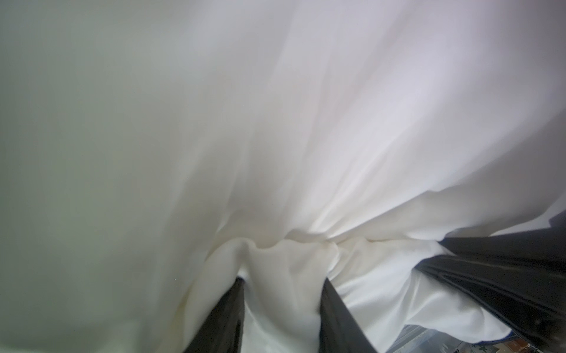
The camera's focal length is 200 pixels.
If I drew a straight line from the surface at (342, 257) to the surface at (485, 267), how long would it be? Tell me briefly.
Best guess: 9.8 centimetres.

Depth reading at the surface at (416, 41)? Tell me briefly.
Its depth is about 6.3 centimetres.

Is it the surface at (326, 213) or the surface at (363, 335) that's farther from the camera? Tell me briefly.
I think the surface at (326, 213).

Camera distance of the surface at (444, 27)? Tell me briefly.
Looks like 6.3 centimetres.

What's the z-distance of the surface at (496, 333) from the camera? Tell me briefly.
Around 14.5 centimetres.

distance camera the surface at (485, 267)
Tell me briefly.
It's roughly 12.8 centimetres from the lens.

